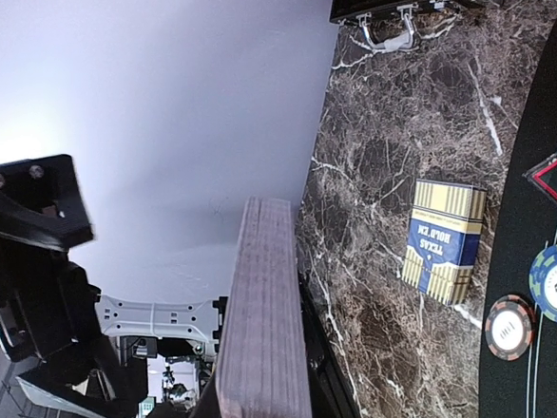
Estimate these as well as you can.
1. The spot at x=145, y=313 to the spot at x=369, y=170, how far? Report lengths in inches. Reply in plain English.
Between the spot at x=145, y=313 and the spot at x=369, y=170, the distance is 14.6 inches.
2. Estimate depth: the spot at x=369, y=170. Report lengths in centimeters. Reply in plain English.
From where the picture was taken, the spot at x=369, y=170 is about 37.9 centimeters away.
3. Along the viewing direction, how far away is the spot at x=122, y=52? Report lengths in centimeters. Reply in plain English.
In this image, the depth of the spot at x=122, y=52 is roughly 45.9 centimeters.
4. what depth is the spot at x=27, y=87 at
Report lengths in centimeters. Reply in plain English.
Looking through the camera, the spot at x=27, y=87 is about 43.3 centimeters away.
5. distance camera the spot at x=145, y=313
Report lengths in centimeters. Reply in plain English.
The spot at x=145, y=313 sits 44.1 centimeters from the camera.
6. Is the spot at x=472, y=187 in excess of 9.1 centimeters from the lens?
yes
